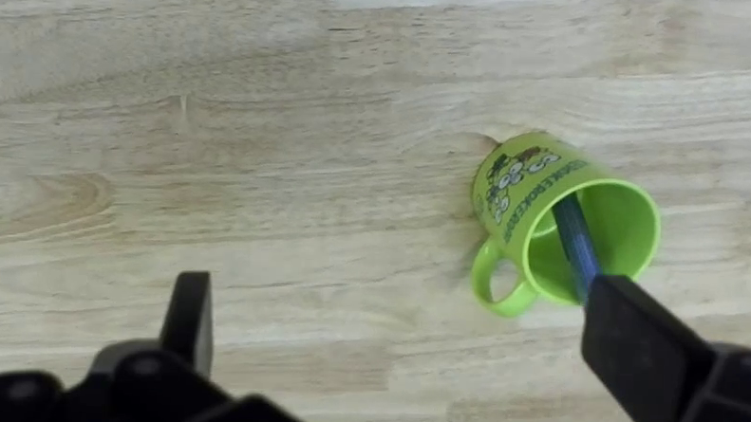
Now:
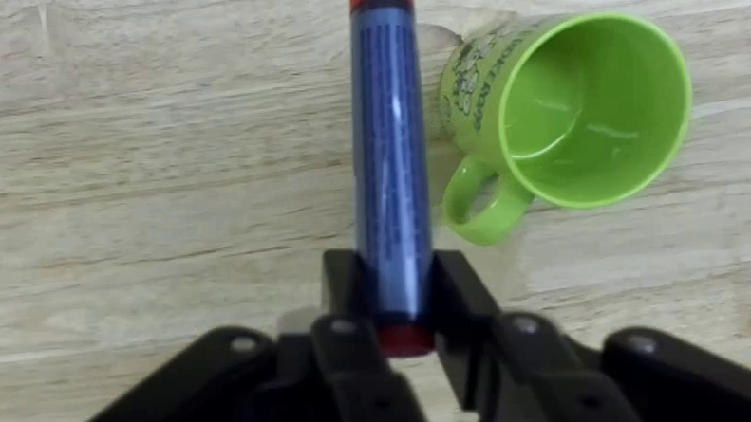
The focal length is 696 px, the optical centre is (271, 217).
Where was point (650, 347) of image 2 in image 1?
on the gripper
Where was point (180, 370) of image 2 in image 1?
on the gripper
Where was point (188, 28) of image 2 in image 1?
[295, 122]
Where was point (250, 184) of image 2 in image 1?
[324, 237]
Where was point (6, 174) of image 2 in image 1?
[138, 217]
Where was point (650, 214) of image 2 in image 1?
hidden
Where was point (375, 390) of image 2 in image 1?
on the gripper
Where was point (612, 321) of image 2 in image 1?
[576, 351]
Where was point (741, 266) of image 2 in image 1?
hidden
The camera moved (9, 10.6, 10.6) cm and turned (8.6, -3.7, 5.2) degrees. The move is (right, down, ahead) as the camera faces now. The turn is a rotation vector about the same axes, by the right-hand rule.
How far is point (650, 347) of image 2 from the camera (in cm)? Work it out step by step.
Same point in image 1: it moves with the camera, so can't triangulate
Depth: about 11.8 cm
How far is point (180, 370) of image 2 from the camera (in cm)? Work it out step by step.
Same point in image 1: it moves with the camera, so can't triangulate
Depth: about 11.3 cm
